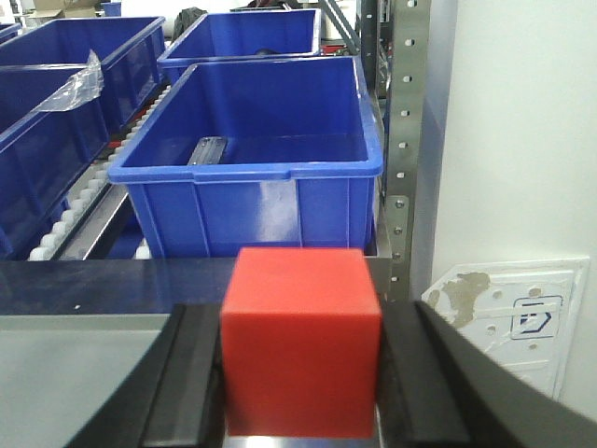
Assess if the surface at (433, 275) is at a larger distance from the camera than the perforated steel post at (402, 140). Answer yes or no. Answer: Yes
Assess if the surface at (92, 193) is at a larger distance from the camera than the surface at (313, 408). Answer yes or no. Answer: Yes
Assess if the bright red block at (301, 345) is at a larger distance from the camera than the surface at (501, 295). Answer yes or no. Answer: No
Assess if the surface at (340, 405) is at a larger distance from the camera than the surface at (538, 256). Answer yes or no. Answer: No
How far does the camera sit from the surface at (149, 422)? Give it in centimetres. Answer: 7.3
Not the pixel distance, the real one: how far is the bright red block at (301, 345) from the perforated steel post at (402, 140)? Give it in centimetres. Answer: 62.0
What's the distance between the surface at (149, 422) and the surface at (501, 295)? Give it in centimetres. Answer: 88.9
